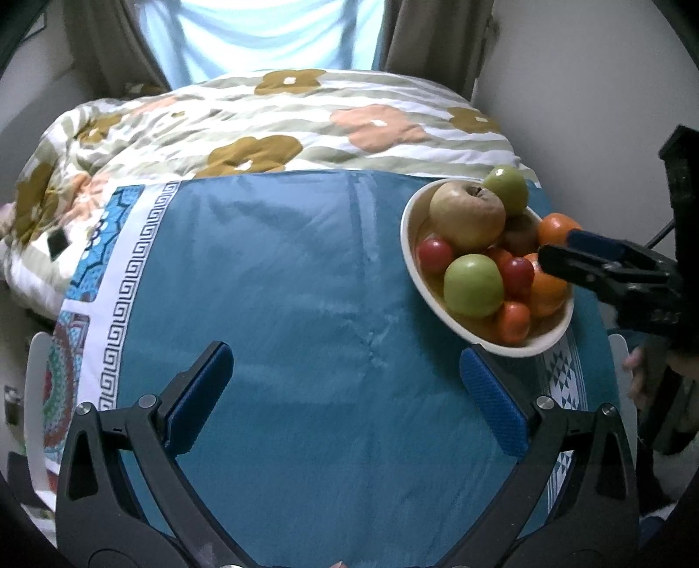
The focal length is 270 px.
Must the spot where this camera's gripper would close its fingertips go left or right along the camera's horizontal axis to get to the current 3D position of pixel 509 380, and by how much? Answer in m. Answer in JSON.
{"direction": "right", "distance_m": 0.056}

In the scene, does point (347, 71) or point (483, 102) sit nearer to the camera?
point (347, 71)

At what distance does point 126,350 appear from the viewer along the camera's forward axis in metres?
0.171

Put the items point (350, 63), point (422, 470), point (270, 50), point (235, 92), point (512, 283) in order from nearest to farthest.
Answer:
point (422, 470) < point (512, 283) < point (235, 92) < point (270, 50) < point (350, 63)

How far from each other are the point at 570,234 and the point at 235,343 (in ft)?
0.976

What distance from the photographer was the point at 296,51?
104.3 cm

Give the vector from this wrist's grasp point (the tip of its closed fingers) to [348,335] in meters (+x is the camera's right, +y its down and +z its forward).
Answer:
(-0.001, 0.019, 0.073)

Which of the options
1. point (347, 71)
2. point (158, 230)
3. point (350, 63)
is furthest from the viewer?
point (350, 63)

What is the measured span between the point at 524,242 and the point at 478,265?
0.091 metres

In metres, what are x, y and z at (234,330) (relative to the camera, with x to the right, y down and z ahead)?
(-0.092, 0.052, 0.197)

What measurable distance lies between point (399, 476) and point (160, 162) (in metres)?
0.869

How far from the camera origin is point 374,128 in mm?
692

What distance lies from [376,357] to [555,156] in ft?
3.200

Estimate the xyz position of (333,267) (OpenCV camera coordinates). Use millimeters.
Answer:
(-14, 1, 236)

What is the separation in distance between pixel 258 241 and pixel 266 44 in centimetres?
137.6

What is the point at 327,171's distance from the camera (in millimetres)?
307

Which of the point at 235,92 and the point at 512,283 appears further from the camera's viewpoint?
the point at 235,92

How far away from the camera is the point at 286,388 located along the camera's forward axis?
0.178 metres

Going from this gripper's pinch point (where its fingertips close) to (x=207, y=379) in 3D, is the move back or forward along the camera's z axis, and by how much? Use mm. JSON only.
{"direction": "back", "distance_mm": 53}

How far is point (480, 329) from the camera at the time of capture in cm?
19.5

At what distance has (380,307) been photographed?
0.218 metres

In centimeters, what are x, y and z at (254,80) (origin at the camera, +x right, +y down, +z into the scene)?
(-38.9, -76.1, 85.4)

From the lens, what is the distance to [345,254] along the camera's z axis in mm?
244

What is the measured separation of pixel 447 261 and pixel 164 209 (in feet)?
1.016

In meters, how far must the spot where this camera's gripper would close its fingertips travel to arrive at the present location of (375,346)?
0.077

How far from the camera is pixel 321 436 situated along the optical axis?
161 mm
